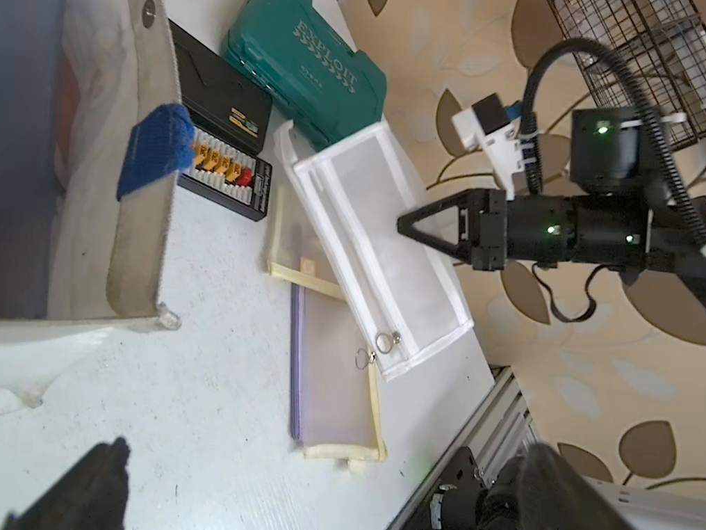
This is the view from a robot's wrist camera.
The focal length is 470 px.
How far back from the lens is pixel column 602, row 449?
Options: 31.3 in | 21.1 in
31.3 in
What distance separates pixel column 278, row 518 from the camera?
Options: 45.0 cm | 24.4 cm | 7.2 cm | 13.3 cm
45.0 cm
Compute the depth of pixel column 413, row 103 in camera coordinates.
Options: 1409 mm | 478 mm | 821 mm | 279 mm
821 mm
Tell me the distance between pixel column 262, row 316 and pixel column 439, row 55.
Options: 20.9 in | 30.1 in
20.9 in
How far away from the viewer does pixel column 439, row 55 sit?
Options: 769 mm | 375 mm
769 mm
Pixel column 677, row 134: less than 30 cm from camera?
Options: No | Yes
No
